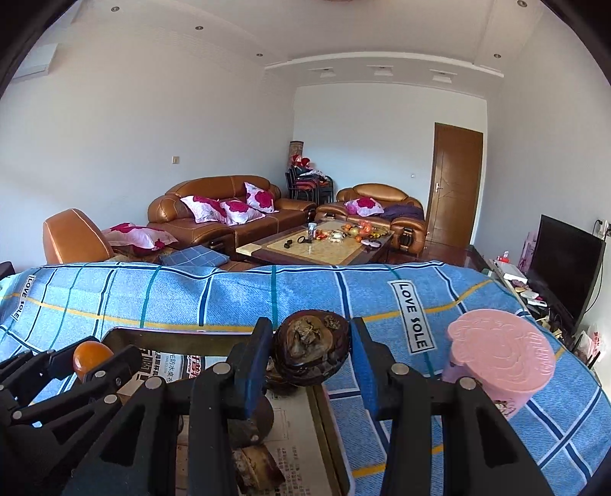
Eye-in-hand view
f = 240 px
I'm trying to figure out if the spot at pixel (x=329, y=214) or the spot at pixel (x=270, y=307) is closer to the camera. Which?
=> The spot at pixel (x=270, y=307).
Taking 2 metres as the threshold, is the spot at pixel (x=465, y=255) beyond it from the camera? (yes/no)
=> Yes.
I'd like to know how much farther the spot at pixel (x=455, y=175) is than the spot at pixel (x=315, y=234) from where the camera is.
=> 1.43 metres.
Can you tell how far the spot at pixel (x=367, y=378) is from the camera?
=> 0.08 metres.
